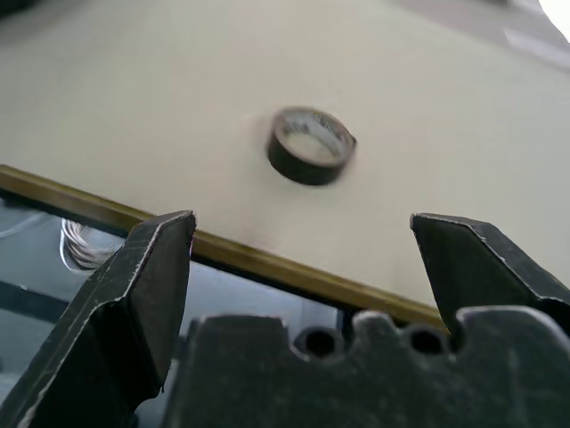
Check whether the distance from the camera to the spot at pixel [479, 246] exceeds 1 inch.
yes
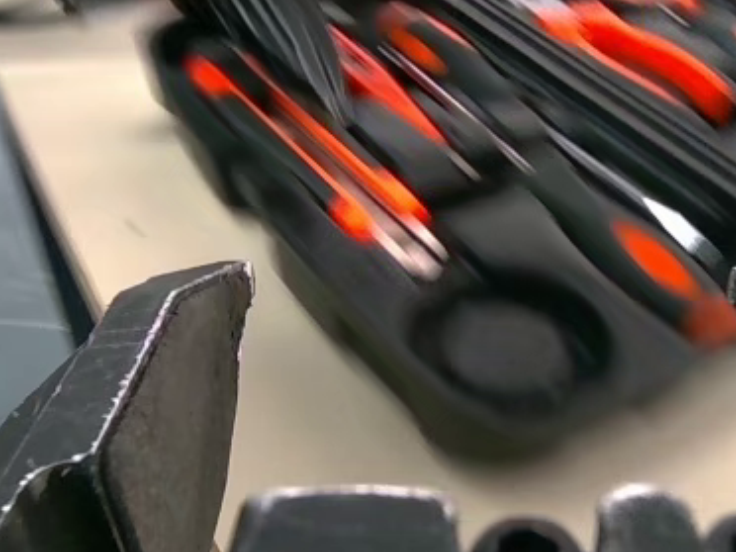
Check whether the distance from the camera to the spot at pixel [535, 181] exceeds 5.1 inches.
yes
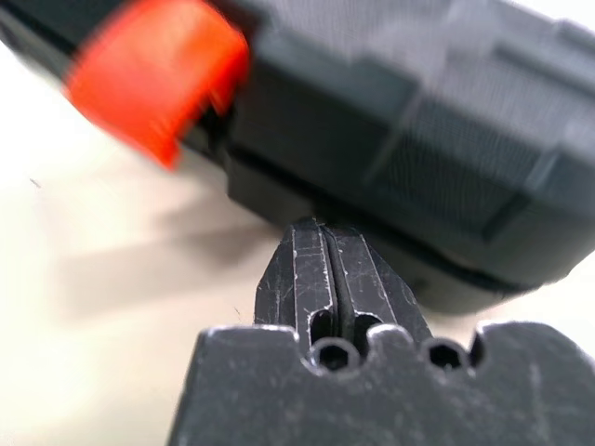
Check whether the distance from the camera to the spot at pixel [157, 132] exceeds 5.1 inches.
no
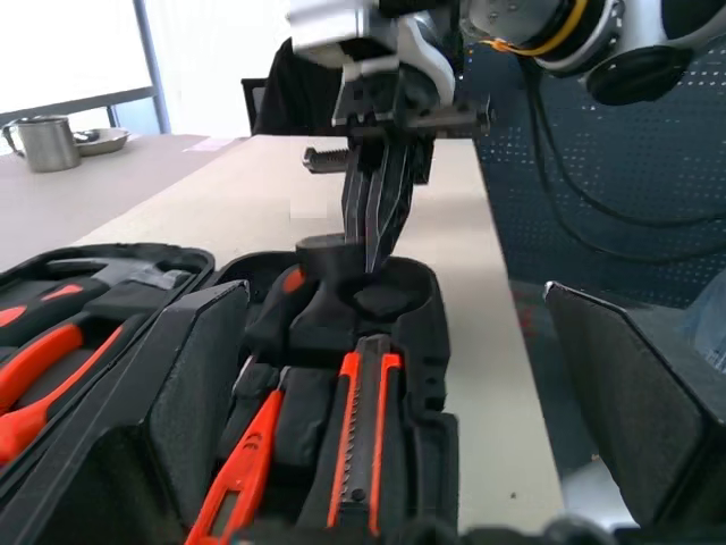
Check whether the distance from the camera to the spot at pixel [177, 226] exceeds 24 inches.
no
